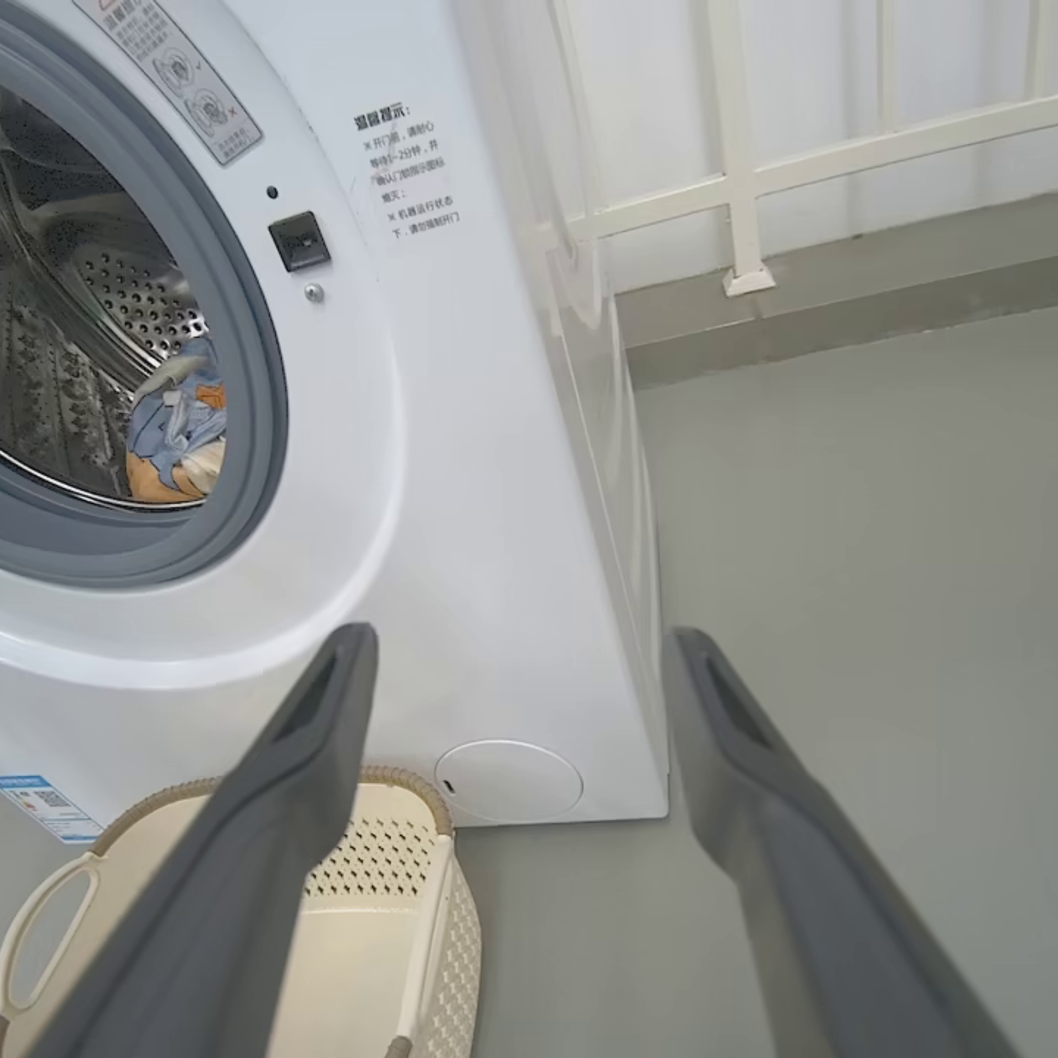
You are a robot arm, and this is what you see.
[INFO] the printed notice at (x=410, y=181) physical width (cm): 3.0
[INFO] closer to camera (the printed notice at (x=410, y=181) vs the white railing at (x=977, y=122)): printed notice
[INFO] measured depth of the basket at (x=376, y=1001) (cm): 47.4
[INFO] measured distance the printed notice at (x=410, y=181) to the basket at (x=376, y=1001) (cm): 49.1
